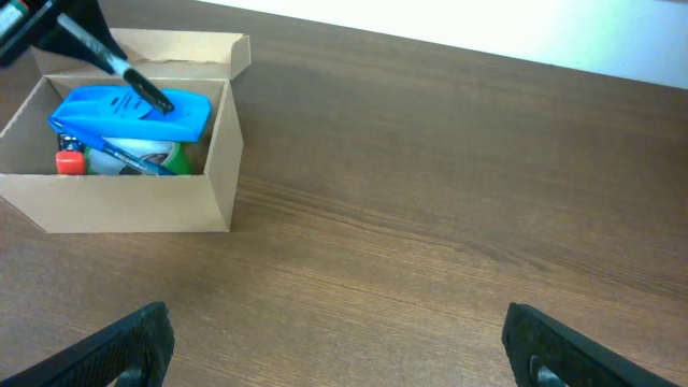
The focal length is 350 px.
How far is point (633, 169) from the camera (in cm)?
48.2
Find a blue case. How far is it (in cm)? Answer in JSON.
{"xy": [105, 109], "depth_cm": 33.8}
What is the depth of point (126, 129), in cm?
33.5
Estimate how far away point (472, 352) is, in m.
0.327
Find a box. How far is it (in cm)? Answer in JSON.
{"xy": [189, 60], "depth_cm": 48.9}
